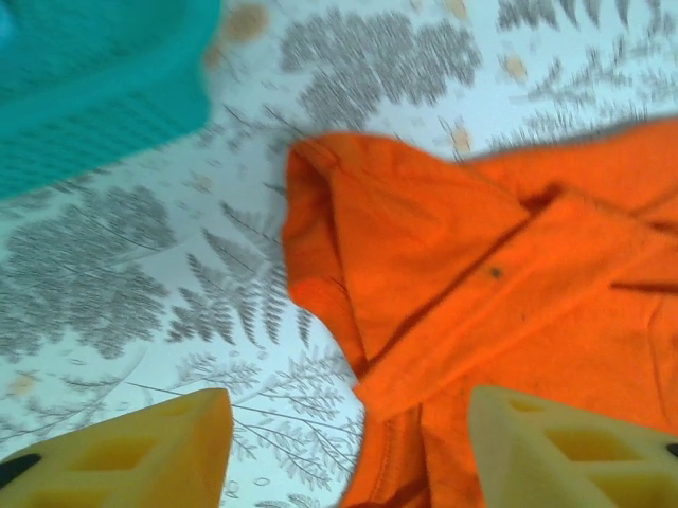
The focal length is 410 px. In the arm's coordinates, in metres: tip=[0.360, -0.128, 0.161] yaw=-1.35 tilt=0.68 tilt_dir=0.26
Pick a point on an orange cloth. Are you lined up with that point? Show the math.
Orange cloth: at (519, 270)
Where the gripper would land if lowered straight down: (357, 371)
Gap right in the picture: about 0.092 m
Gap up in the picture: about 0.054 m
Picture right, in the arm's axes = (cos(yaw), sin(yaw)) = (cos(-1.35), sin(-1.35)) = (0.219, -0.976)
Picture up, in the arm's axes = (-sin(yaw), cos(yaw)) = (0.976, 0.219)
Move = gap right * picture right + gap up * picture up = 0.092 * (0.219, -0.976) + 0.054 * (0.976, 0.219) = (0.073, -0.078) m
Goal = tip + move = (0.360, -0.128) + (0.073, -0.078) = (0.433, -0.206) m
Length of the move = sqrt(0.073^2 + (-0.078)^2) = 0.107 m
Lined up (within 0.02 m)? 0.107 >= 0.02, so no
